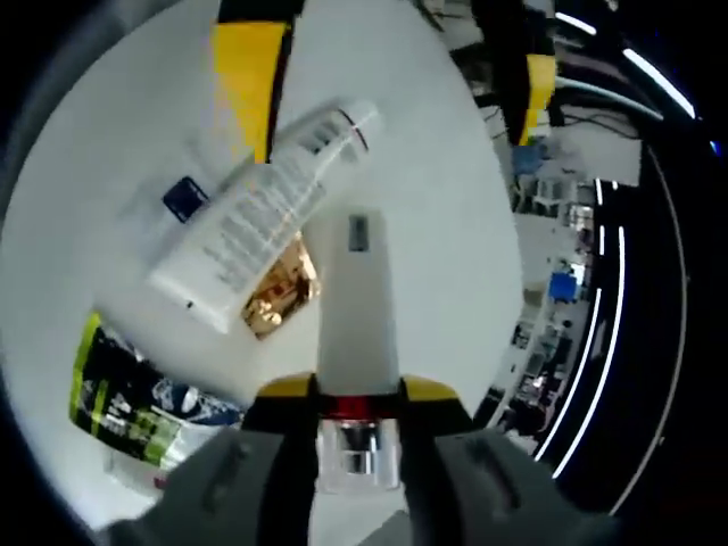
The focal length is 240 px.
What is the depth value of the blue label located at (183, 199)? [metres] 0.106 metres
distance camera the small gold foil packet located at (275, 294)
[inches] 6.2 inches
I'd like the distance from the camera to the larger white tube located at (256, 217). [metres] 0.118 metres
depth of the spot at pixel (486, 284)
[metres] 0.432 metres
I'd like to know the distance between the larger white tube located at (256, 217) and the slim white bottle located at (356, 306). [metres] 0.072 metres
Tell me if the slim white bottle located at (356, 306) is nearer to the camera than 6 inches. yes
